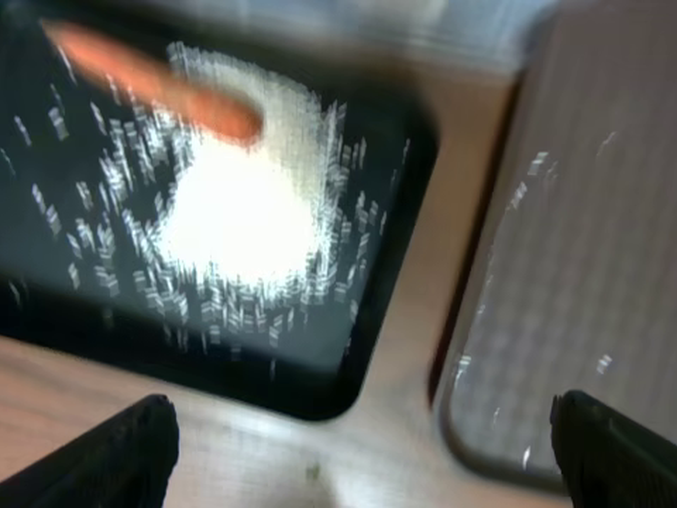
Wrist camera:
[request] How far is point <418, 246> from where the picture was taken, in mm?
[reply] 286 millimeters
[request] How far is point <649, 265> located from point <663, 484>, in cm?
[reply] 27.9 centimeters
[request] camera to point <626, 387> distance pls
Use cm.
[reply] 29.3 centimeters
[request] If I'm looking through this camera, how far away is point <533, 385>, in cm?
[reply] 29.1 centimeters
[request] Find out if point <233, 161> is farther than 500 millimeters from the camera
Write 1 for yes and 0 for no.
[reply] 0
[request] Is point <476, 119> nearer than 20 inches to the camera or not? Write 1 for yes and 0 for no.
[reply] 1
